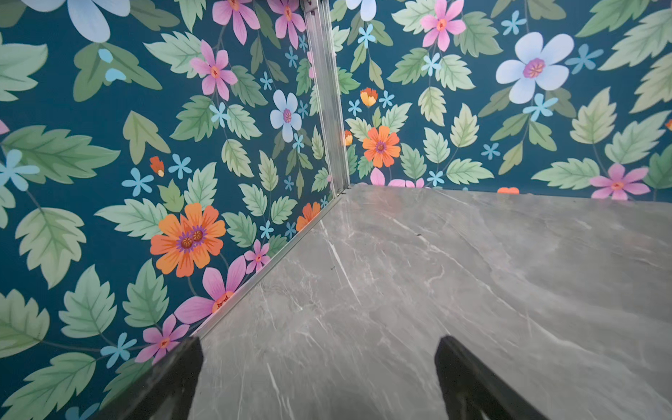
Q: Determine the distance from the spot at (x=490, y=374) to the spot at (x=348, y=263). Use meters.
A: ~0.281 m
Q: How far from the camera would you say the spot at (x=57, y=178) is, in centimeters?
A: ~21.1 cm
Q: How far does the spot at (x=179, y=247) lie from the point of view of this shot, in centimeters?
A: ~31.6 cm
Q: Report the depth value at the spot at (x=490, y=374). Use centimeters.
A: ~6.8 cm
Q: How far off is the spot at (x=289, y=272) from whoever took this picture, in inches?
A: ~13.6 in
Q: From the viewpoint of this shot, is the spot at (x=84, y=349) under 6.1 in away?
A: No
